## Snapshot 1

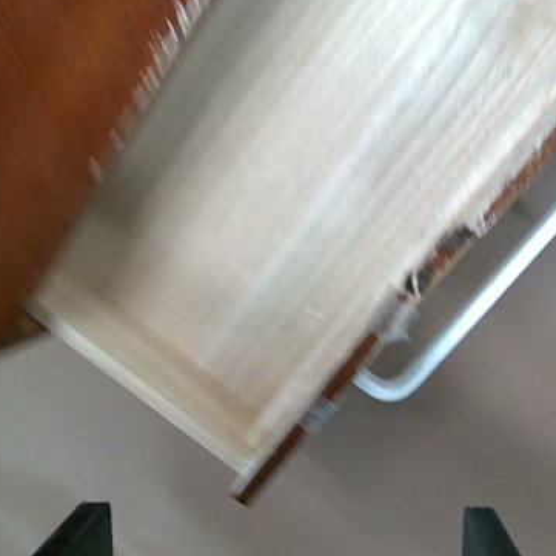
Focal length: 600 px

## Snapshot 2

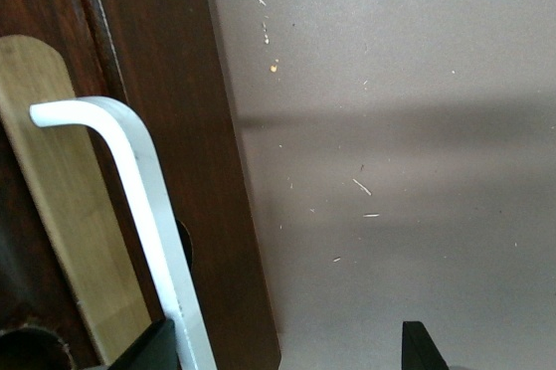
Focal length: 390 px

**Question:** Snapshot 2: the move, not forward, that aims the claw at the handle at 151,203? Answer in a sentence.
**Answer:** The in-plane displacement between the gripper axis and the handle at 151,203 amounts to 1.7 inches to the left and 2.3 inches up.

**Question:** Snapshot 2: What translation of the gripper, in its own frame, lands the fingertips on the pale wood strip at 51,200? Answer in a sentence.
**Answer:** Relative to the jaws and in their own frame, the pale wood strip at 51,200 is 3.0 inches to the left, 2.4 inches up and 1.3 inches back.

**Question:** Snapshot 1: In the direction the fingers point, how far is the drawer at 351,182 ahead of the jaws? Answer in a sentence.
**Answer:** Projected onto the approach axis, the distance from the fingertips to the drawer at 351,182 comes to 7.1 inches.

